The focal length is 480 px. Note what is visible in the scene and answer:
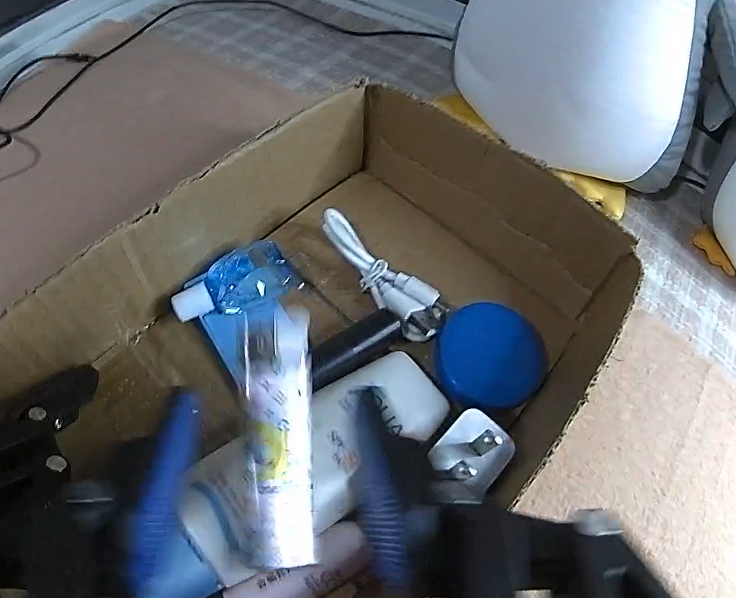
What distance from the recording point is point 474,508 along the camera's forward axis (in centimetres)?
7.4

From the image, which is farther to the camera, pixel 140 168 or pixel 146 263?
pixel 140 168

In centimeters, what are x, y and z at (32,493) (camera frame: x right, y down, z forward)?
(-9.9, 6.3, 11.3)

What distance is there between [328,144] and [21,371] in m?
0.185

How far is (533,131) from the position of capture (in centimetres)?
27.7

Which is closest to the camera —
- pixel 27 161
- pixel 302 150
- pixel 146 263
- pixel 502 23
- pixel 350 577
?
pixel 350 577

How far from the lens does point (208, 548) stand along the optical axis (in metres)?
0.136

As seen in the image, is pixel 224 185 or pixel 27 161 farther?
pixel 27 161

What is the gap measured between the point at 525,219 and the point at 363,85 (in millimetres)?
106

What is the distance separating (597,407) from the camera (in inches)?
8.63

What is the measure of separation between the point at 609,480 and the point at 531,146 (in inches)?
7.92

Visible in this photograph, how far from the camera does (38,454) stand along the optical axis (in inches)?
5.04

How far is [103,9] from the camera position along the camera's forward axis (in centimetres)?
38.5

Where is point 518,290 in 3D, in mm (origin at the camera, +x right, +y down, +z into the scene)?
(79, -4, 243)

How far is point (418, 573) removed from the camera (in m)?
0.066

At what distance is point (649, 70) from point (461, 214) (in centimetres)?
14.3

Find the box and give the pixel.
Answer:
(593, 241)

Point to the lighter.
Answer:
(276, 436)

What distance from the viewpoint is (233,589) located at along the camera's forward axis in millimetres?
140
